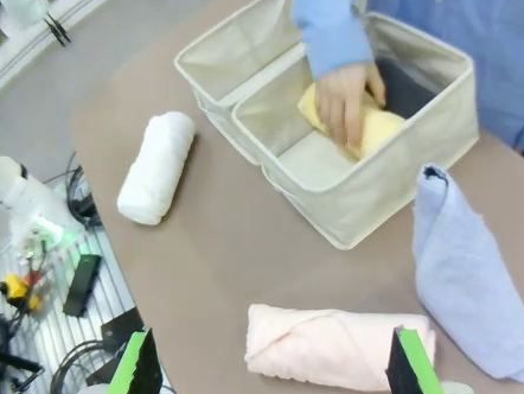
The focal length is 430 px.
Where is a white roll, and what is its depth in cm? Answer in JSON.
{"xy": [144, 201], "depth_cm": 67.3}
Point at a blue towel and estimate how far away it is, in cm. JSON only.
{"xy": [466, 287], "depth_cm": 40.2}
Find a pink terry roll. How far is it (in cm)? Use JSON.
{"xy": [339, 349], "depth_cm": 44.1}
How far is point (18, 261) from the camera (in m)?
1.024
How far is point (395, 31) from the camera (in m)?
0.578
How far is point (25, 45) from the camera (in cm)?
362.4
